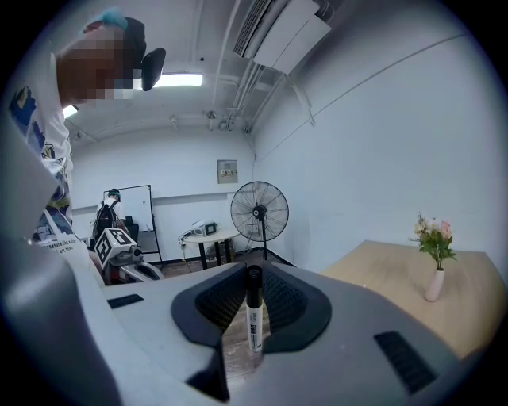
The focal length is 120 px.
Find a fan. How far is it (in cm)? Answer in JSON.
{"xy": [259, 210], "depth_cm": 157.1}
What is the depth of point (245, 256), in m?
2.584
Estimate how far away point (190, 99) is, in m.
1.732
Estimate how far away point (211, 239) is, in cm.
156.7
